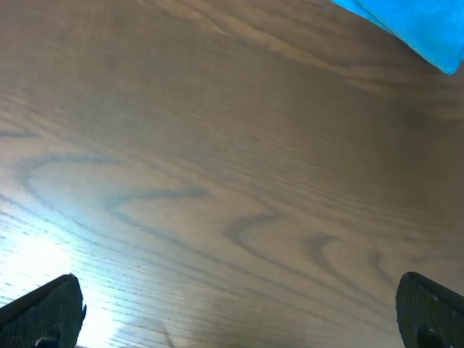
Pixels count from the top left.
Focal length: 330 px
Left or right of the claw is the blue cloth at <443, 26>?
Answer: right
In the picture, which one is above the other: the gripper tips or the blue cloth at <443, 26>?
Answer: The blue cloth at <443, 26>
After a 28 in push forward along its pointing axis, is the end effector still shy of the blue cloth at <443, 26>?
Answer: No
